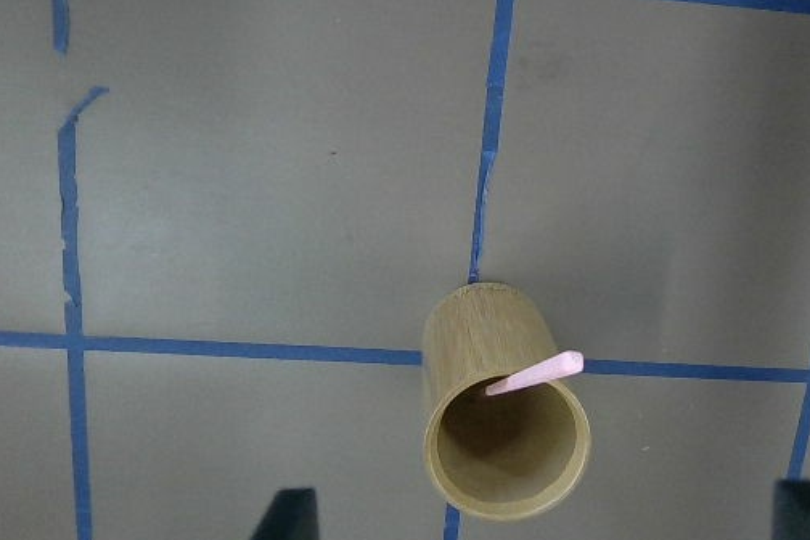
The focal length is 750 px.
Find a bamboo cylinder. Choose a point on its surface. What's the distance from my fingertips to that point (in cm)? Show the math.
Where the fingertips would meet: pixel (540, 499), depth ~ 16.0 cm
Bamboo cylinder: pixel (505, 455), depth ~ 41.9 cm
Forward = object depth - fingertip depth = 41.9 - 16.0 = 25.9 cm
Right of the fingertips ~ -0.1 cm
Down from the fingertips ~ 6.9 cm
Distance = sqrt(forward**2 + right**2 + down**2) = sqrt(25.9**2 + (-0.1)**2 + 6.9**2) = 26.8 cm
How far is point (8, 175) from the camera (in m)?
0.431
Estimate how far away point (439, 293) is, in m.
0.470
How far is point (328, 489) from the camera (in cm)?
49.9
